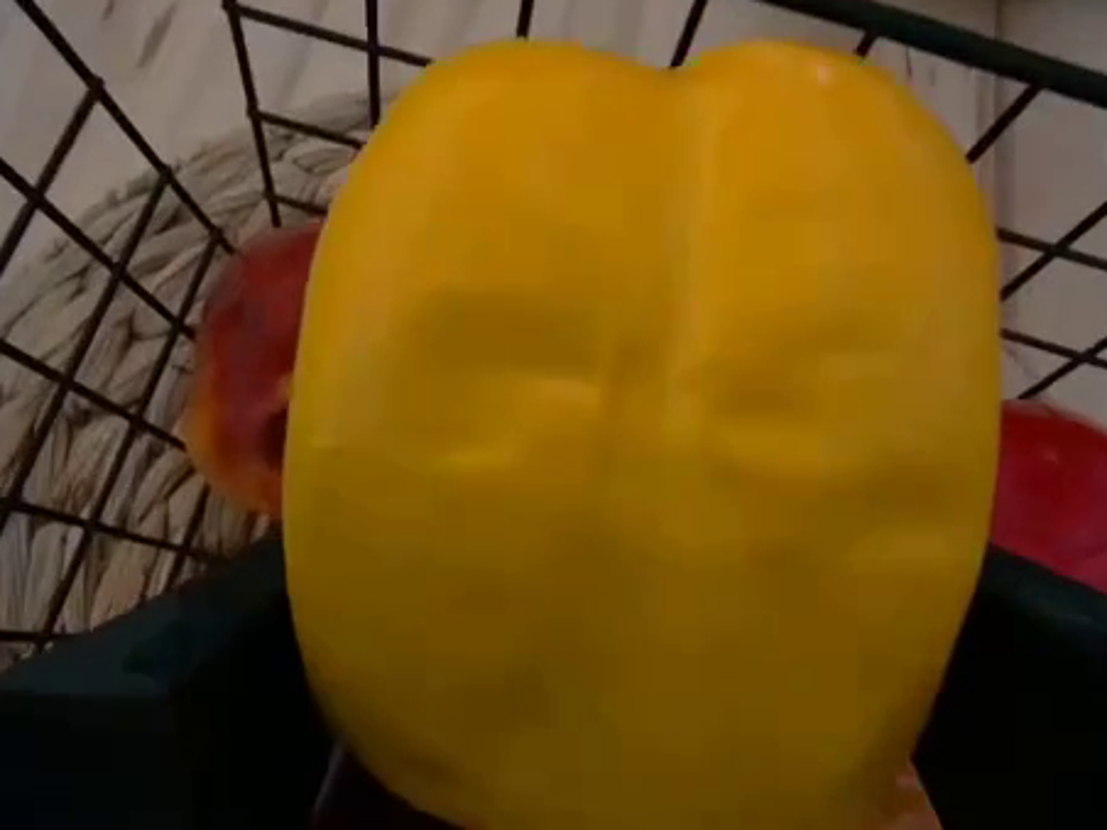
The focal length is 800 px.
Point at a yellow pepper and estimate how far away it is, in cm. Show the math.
Pixel: (645, 415)
Edge pixels: (287, 435), (998, 435)
Size in the image = 998 − 287 = 711 px
Physical size ≈ 6.3 cm
Distance = focal length × physical size / size in the image = 800 × 6.3 / 711 = 7.1 cm
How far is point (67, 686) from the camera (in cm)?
5.6
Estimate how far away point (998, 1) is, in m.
0.31
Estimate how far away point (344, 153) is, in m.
0.25
